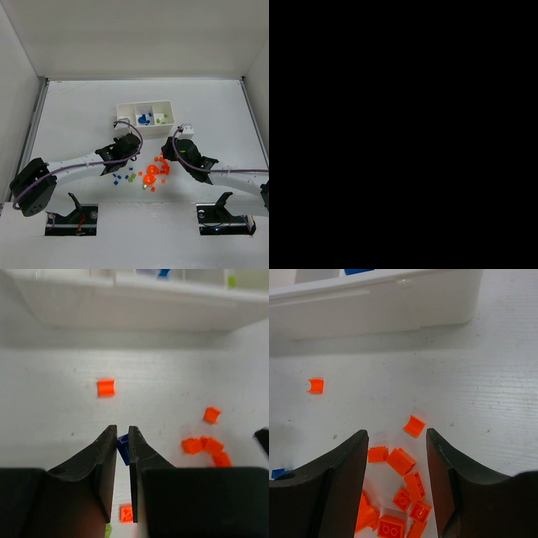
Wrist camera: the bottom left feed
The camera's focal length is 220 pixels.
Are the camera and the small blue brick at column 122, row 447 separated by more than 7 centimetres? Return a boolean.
true
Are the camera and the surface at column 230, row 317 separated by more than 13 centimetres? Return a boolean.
true
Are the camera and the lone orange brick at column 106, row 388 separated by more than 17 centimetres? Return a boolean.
true
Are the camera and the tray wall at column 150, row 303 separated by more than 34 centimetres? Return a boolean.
false
